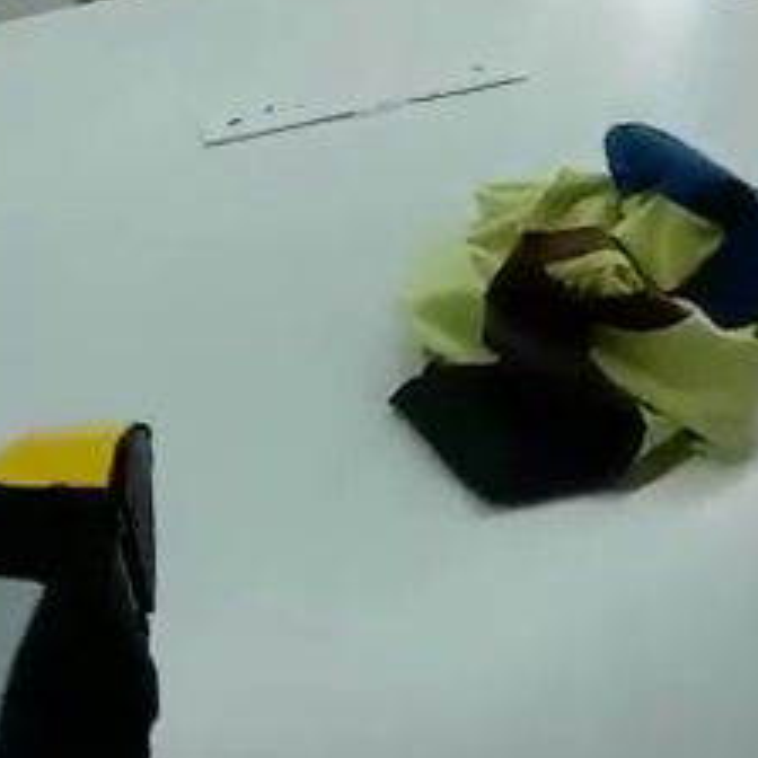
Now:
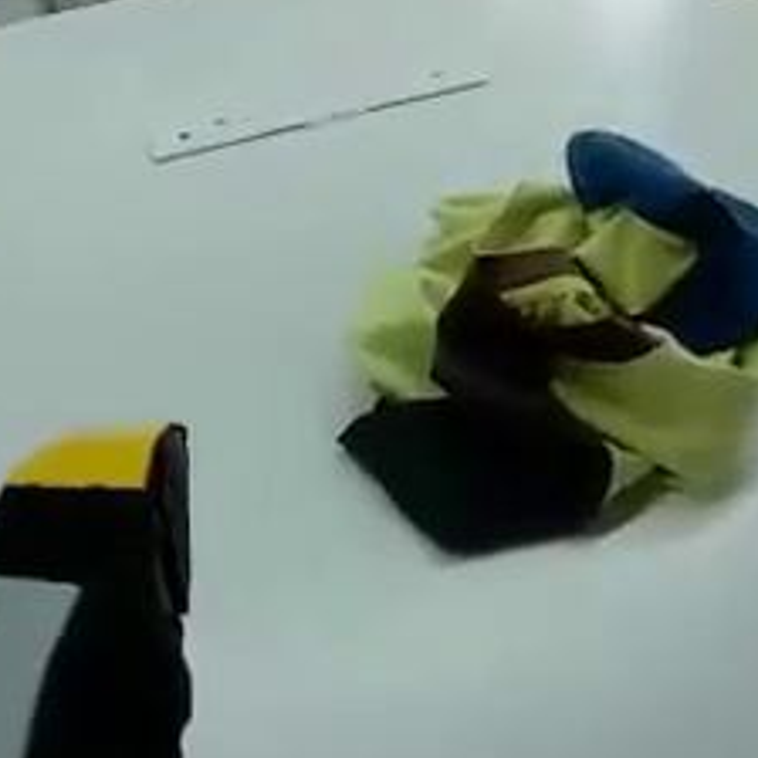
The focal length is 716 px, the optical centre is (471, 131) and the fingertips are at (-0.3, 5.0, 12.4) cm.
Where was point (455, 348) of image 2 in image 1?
[505, 316]
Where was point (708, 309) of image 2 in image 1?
[733, 287]
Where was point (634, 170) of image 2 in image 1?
[668, 159]
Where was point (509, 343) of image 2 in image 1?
[554, 312]
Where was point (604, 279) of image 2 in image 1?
[639, 256]
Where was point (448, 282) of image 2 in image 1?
[495, 257]
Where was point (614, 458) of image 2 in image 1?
[646, 421]
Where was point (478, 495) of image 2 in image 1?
[520, 453]
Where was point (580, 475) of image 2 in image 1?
[615, 436]
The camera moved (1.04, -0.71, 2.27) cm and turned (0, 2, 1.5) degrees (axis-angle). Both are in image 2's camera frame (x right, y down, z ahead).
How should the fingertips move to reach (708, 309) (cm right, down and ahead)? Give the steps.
Same point in image 1: (733, 287)
Lens distortion: large, but it mostly cancels out here
Without the rotation = (733, 287) rotated by (0, -2, -1.5) degrees = (709, 279)
Shift in y = 279 - 309 = -30 px
Pixels from centre = 279 - 131 = 148 px
Depth = (focal length * move down - pixels from centre * move ahead) / shift = (716 * (-0.71) - 148 * 2.27) / (-30) = (-508.36 - 335.96) / (-30) = -844.32 / (-30) = 28.1 cm
Right of the camera ~ 9.9 cm
Down from the camera ~ 7.5 cm
From the fingertips = (right, down, depth) - fingertips = (9.9, 7.5, 28.1) - (-0.3, 5.0, 12.4) = (10.2, 2.5, 15.7) cm
Is that point where the fingertips would close? no
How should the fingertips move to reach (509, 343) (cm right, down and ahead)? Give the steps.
Same point in image 1: (554, 312)
Lens distortion: small
Without the rotation = (554, 312) rotated by (0, -2, -1.5) degrees = (533, 309)
Shift in y = 309 - 343 = -34 px
Pixels from centre = 309 - 131 = 178 px
Depth = (focal length * move down - pixels from centre * move ahead) / shift = (716 * (-0.71) - 178 * 2.27) / (-34) = (-508.36 - 404.06) / (-34) = -912.42 / (-34) = 26.8 cm
Right of the camera ~ 1.5 cm
Down from the camera ~ 8.2 cm
From the fingertips = (right, down, depth) - fingertips = (1.5, 8.2, 26.8) - (-0.3, 5.0, 12.4) = (1.8, 3.2, 14.4) cm
Is that point where the fingertips would close? no
